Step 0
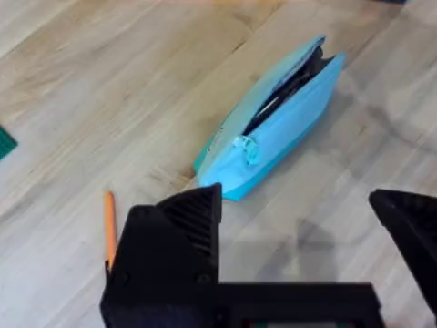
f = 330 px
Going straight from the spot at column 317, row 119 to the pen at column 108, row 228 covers 12 inches.
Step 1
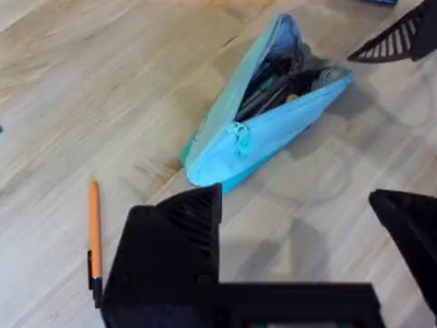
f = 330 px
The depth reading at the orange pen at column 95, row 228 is 15 inches.
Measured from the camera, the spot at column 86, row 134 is 17 inches away.
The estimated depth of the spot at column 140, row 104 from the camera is 18 inches.
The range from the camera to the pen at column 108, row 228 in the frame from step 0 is 16 inches.
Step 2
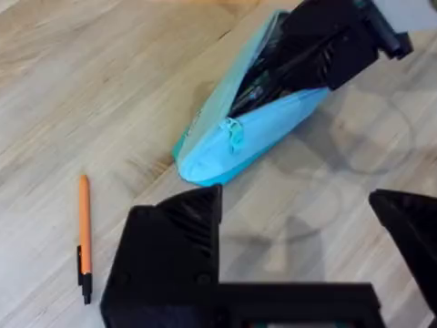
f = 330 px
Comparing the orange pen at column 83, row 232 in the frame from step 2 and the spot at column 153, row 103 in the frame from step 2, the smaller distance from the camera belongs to the orange pen at column 83, row 232 in the frame from step 2.
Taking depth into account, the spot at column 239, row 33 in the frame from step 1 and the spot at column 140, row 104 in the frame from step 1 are 7 inches apart.
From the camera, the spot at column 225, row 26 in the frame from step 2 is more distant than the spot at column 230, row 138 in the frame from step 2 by 5 inches.
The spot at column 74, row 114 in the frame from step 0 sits 18 inches from the camera.
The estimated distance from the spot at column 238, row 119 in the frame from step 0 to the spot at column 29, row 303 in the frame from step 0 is 12 inches.
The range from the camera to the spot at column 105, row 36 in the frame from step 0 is 19 inches.
